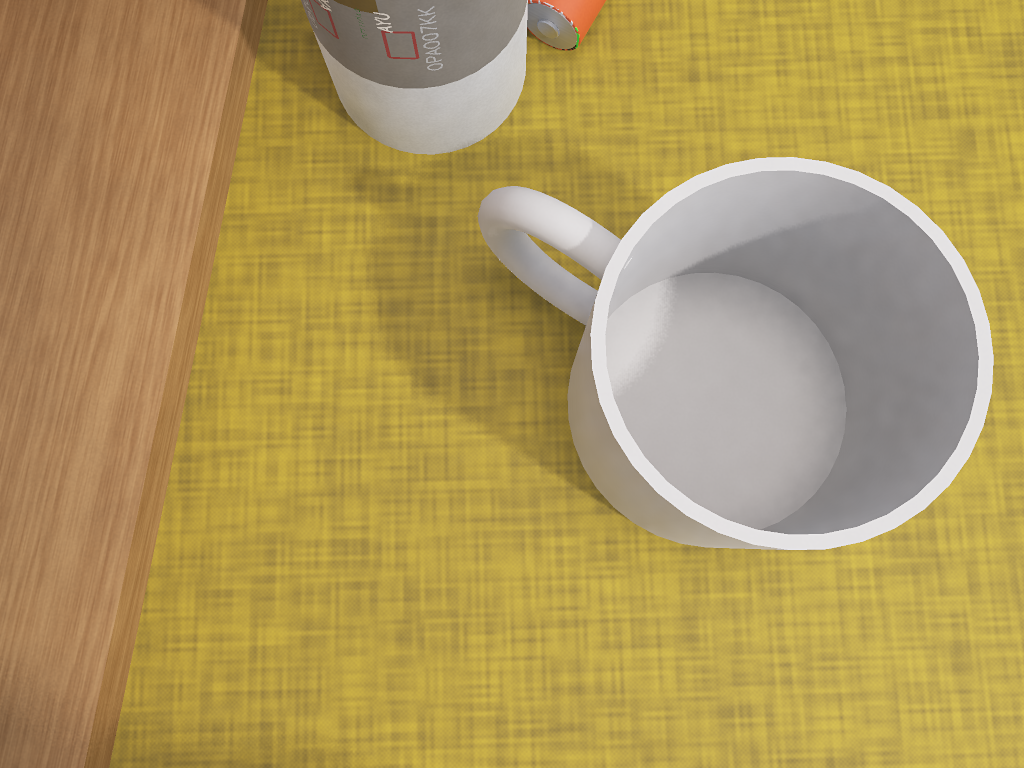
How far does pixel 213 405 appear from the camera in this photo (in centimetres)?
25.7

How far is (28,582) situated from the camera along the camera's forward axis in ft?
0.761

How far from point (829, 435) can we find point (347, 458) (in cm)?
13.7

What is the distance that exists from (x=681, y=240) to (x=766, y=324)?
5.0 centimetres

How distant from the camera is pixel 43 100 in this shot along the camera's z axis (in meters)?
0.256

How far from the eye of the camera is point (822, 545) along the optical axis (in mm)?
174

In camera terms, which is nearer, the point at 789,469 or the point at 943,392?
the point at 943,392

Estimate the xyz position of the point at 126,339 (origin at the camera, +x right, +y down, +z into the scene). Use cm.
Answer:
(-10.6, -1.2, 24.4)

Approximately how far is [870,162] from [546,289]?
0.113m

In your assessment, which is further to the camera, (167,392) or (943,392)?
(167,392)

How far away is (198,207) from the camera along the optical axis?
250mm

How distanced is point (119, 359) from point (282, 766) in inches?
4.69

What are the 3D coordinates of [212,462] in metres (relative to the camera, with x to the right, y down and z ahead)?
(-0.086, 0.022, 0.254)

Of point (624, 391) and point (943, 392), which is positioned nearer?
point (943, 392)

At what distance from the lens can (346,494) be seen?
25.2cm

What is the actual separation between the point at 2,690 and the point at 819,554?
0.221 meters

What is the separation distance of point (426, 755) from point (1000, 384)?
0.194 metres

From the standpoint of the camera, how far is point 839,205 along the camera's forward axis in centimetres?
19.8

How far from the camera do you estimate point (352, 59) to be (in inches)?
8.82

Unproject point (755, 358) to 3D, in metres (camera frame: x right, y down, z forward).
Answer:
(0.070, -0.007, 0.255)

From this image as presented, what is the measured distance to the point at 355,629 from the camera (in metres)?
0.246
